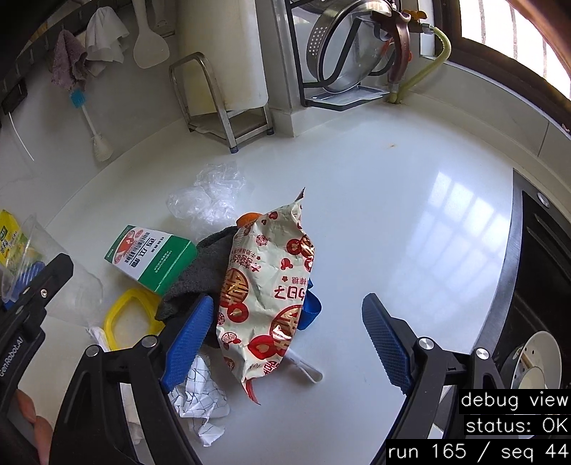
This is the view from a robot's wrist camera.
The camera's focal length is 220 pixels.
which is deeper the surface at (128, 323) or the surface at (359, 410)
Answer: surface at (128, 323)
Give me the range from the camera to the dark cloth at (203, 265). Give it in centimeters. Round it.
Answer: 14
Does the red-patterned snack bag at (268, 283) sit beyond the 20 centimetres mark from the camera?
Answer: No.
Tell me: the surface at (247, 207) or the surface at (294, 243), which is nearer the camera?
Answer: surface at (294, 243)
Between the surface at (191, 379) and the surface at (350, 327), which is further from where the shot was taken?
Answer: surface at (350, 327)
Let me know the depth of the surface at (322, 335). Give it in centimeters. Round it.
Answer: 14
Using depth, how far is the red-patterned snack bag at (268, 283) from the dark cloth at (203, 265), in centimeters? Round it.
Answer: 5
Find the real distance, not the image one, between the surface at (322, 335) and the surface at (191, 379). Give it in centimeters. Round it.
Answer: 9
